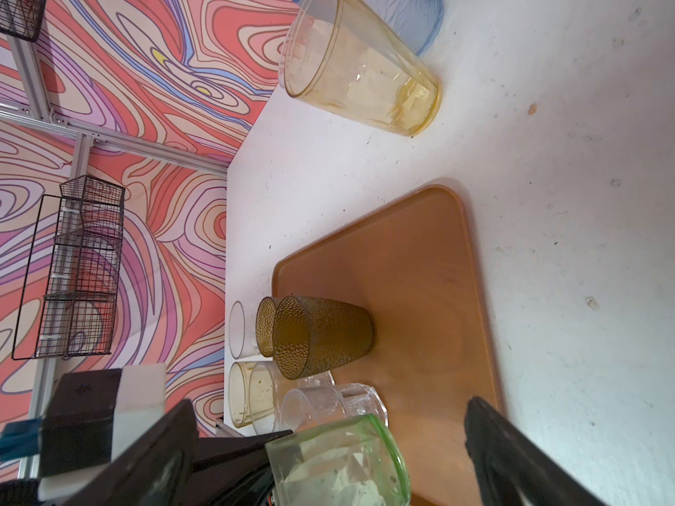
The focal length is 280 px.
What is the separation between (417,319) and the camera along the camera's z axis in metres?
0.282

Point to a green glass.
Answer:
[340, 464]

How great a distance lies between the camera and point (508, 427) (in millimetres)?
78

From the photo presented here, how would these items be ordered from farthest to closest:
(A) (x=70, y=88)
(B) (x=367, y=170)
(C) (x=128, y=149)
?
(C) (x=128, y=149) → (A) (x=70, y=88) → (B) (x=367, y=170)

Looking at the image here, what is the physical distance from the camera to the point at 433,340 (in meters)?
0.266

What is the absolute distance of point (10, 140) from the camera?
65.1 cm

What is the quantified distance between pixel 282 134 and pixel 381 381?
486mm

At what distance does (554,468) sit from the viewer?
0.065 meters

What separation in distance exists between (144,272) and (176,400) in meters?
0.333

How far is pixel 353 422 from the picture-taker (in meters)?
0.191

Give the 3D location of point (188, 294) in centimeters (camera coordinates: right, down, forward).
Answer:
(-43.7, 11.5, 81.3)

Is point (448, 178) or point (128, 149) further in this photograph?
point (128, 149)

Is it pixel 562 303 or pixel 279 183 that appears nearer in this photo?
pixel 562 303

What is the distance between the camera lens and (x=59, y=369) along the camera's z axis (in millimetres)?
611

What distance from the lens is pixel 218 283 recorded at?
87.0 centimetres

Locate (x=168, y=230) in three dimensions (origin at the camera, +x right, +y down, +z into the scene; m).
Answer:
(-0.503, -0.061, 0.820)

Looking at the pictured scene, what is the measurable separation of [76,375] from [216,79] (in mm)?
709

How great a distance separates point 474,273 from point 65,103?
975mm
